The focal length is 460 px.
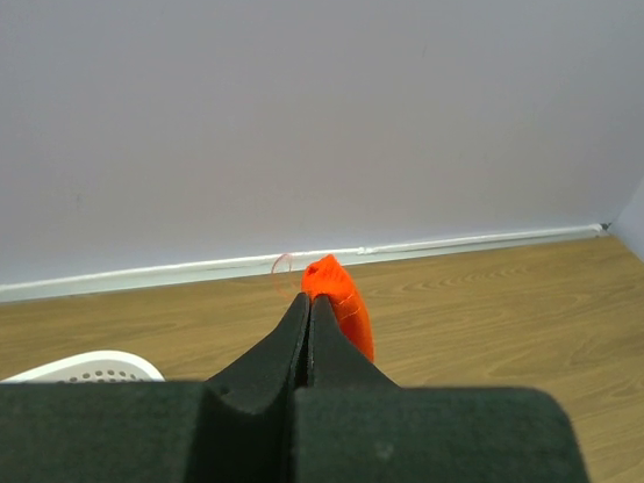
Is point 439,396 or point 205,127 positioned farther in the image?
point 205,127

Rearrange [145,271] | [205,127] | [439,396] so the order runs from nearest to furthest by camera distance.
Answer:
[439,396]
[205,127]
[145,271]

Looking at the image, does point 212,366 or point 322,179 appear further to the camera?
point 322,179

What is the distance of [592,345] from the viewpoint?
2.194 feet

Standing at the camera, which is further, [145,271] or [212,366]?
[145,271]

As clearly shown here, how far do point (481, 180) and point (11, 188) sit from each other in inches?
26.59

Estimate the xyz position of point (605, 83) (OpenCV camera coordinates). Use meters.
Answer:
(0.432, -0.242, 0.683)

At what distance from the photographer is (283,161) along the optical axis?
2.058 ft

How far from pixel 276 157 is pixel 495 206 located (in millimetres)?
424

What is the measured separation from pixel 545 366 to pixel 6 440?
0.704 metres

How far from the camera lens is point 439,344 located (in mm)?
636

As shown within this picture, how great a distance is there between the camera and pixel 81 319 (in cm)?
59.7

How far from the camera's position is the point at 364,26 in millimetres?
530

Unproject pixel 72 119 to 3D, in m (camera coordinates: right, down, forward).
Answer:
(-0.279, -0.137, 0.513)

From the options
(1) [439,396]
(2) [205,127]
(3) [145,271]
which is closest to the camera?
(1) [439,396]

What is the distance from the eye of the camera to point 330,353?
93 mm

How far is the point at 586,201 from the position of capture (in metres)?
0.873

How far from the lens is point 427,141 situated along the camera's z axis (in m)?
0.669

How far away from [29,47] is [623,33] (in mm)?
742

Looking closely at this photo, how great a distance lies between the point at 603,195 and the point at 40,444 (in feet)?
3.372

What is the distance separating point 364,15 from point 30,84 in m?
0.367

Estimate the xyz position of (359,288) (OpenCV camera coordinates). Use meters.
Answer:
(0.058, 0.073, 0.703)

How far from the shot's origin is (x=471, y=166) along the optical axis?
0.729 meters
